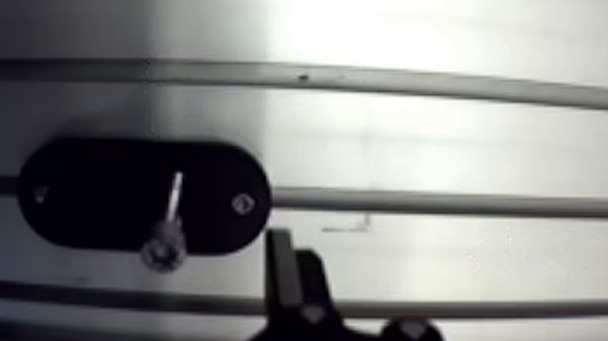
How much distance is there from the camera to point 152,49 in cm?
25.4

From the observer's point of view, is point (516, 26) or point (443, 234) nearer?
point (516, 26)

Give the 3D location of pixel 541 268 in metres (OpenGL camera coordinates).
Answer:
(0.109, -0.044, -0.290)

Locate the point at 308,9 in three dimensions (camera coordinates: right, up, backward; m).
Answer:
(0.002, 0.062, -0.255)

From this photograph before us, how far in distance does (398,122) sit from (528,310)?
0.111 metres

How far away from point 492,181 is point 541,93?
0.044 metres

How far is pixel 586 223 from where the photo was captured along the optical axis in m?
0.286

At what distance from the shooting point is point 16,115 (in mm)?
257

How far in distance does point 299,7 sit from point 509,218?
12.7 centimetres

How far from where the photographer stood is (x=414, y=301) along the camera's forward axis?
28.9 cm

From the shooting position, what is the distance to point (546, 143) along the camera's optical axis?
27.6 cm

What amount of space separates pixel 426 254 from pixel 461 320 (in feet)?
0.127

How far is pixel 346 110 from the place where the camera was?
266mm

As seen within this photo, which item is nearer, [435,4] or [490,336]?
[435,4]

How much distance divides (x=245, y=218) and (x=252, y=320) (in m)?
0.054

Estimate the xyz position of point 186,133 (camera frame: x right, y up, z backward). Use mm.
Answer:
(-47, 15, -264)

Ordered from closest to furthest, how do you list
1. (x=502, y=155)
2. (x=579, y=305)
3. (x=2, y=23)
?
(x=2, y=23) < (x=502, y=155) < (x=579, y=305)

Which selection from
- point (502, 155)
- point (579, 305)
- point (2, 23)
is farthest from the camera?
point (579, 305)

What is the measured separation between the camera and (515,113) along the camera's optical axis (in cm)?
27.2

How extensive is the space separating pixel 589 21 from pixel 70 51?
0.714 feet

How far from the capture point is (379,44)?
26.0 centimetres

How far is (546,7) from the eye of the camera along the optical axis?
261mm

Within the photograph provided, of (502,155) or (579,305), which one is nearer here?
(502,155)
